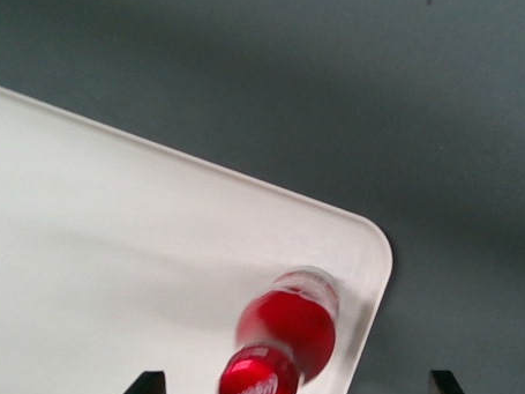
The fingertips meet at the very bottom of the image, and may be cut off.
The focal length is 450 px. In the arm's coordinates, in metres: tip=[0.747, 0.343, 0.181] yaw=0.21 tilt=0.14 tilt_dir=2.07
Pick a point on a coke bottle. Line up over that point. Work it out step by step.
Coke bottle: pixel (285, 333)
Where the gripper would land: (307, 333)
Offset right in the picture ≈ -0.010 m
Offset up in the picture ≈ 0.001 m
Picture right, in the arm's axes = (cos(yaw), sin(yaw)) = (cos(0.21), sin(0.21)) = (0.978, 0.208)
Picture up, in the arm's axes = (-sin(yaw), cos(yaw)) = (-0.208, 0.978)
Move = offset right × picture right + offset up × picture up = -0.010 × (0.978, 0.208) + 0.001 × (-0.208, 0.978) = (-0.010, -0.001) m
New position = tip + move = (0.747, 0.343) + (-0.010, -0.001) = (0.737, 0.342) m
Distance to move = √((-0.010)² + (-0.001)²) = 0.010 m
Already lined up (within 0.02 m)? 0.010 < 0.02, so yes
